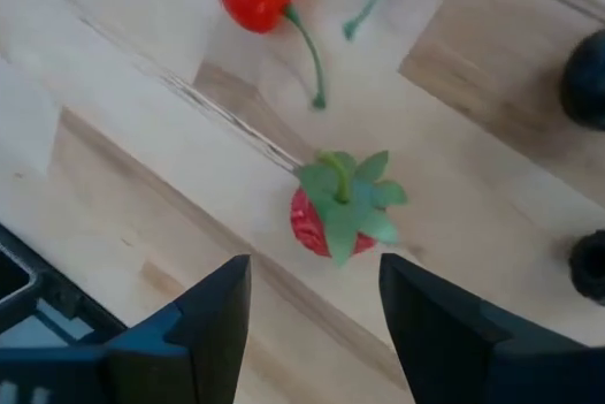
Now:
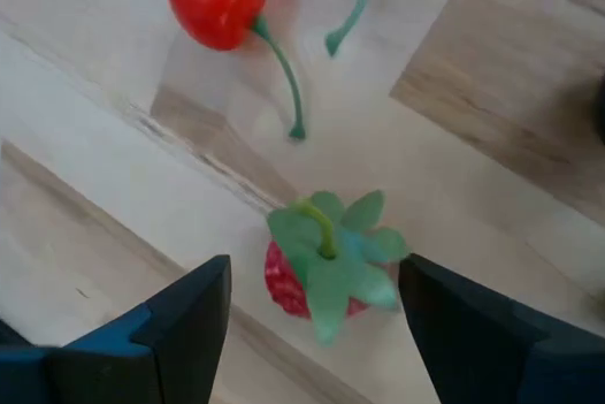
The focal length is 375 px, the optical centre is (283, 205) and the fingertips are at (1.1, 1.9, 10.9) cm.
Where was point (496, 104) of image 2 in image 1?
[484, 80]
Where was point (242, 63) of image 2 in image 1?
[272, 43]
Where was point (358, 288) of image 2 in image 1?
[365, 226]
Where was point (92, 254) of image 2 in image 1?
[135, 207]
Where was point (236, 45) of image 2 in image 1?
[270, 28]
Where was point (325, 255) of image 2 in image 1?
[340, 200]
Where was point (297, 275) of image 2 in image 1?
[317, 217]
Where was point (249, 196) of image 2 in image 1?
[274, 155]
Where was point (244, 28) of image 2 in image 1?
[278, 14]
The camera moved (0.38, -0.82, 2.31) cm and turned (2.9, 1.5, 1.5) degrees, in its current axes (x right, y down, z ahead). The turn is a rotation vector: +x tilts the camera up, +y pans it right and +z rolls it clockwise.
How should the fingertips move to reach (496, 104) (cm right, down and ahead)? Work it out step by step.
Match in image 1: (484, 80)
Lens distortion: small
Corrected for the turn = (484, 80) rotated by (-2.9, -1.5, -1.5) degrees = (466, 97)
Parallax in x = 466 - 496 = -30 px
Pixels from centre = 466 - 283 = 183 px
Depth = (focal length · move right - pixels from centre · move ahead) / parallax = (375 · 0.38 - 183 · 2.31) / (-30) = (142.5 - 422.73) / (-30) = -280.23 / (-30) = 9.3 cm
Right of the camera = (x - centre x) · depth / focal length = (496 - 283) · 9.3 / 375 = 5.3 cm
Down from the camera = (y - centre y) · depth / focal length = (104 - 205) · 9.3 / 375 = -2.5 cm
From the fingertips = (right, down, depth) - fingertips = (5.3, -2.5, 9.3) - (1.1, 1.9, 10.9) = (4.2, -4.4, -1.6) cm
If I closed now, would that point be between the fingertips? no
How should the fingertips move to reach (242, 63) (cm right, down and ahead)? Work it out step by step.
Match in image 1: (272, 43)
Lens distortion: small
Corrected for the turn = (272, 43) rotated by (-2.9, -1.5, -1.5) degrees = (259, 65)
Parallax in x = 259 - 242 = 17 px
Pixels from centre = 259 - 283 = -24 px
Depth = (focal length · move right - pixels from centre · move ahead) / parallax = (375 · 0.38 - (-24) · 2.31) / 17 = (142.5 - (-55.44)) / 17 = 197.94 / 17 = 11.6 cm
Right of the camera = (x - centre x) · depth / focal length = (242 - 283) · 11.6 / 375 = -1.3 cm
Down from the camera = (y - centre y) · depth / focal length = (63 - 205) · 11.6 / 375 = -4.4 cm
From the fingertips = (right, down, depth) - fingertips = (-1.3, -4.4, 11.6) - (1.1, 1.9, 10.9) = (-2.4, -6.3, 0.7) cm
If I closed now, would that point be between the fingertips? no
